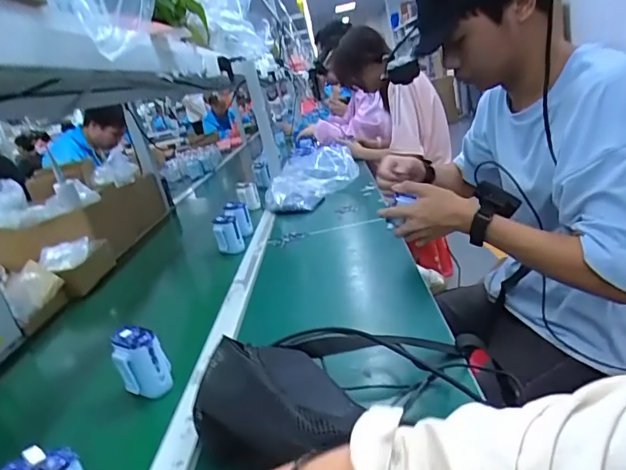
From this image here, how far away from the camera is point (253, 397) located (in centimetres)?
44.0

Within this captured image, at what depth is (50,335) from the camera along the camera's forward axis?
99.5 centimetres

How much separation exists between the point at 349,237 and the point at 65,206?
73.2 cm

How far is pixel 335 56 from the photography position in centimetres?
192.5

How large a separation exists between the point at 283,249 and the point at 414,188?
394 mm

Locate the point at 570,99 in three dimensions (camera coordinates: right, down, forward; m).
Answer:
(0.351, -0.184, 0.662)

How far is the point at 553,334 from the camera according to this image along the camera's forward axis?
804mm

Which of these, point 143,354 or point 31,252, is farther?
point 31,252

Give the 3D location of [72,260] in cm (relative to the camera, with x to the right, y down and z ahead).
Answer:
(-55.5, 5.9, 112.0)

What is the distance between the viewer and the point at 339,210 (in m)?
1.273

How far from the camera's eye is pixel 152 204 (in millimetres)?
1674

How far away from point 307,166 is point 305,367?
1121 mm

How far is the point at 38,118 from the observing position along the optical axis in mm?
1146

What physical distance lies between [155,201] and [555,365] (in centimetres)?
135.8

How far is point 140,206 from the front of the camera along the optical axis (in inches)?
62.22

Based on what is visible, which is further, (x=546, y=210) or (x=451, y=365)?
(x=546, y=210)

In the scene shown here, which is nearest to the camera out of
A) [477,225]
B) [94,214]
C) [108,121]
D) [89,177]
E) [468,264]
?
[477,225]

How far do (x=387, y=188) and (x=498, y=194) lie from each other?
187 millimetres

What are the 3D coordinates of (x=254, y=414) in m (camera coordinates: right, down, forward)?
(-0.052, 0.158, 0.428)

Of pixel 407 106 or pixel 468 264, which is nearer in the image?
pixel 468 264

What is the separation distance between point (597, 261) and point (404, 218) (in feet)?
0.941

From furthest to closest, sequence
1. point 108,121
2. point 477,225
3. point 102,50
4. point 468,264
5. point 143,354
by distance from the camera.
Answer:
point 108,121 > point 468,264 > point 477,225 > point 143,354 > point 102,50

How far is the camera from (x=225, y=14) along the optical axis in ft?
3.953
